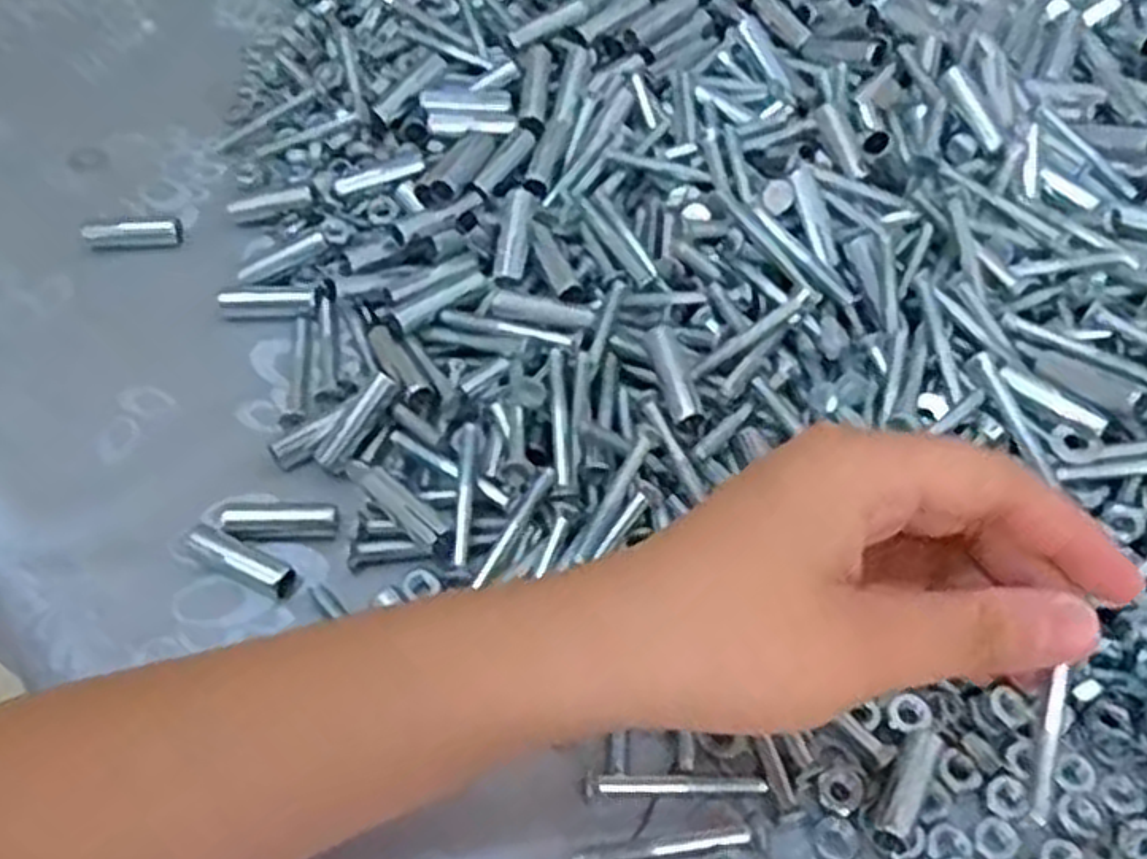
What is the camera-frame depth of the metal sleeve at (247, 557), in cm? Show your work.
Opposite edges: (187, 535), (295, 588)
Actual span parallel to the image plane ≈ 4.1 cm
Span in pixels = √((295 - 187)² + (588 - 535)²) = 120 px
Focal length ≈ 1090 px
Distance = focal length · actual span / span in pixels = 1090 · 4.1 / 120 = 37.2 cm
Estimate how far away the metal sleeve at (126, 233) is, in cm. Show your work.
Opposite edges: (81, 237), (184, 233)
Actual span parallel to the image plane ≈ 4.4 cm
Span in pixels = √((184 - 81)² + (237 - 233)²) = 103 px
Distance = focal length · actual span / span in pixels = 1090 · 4.4 / 103 = 46.6 cm
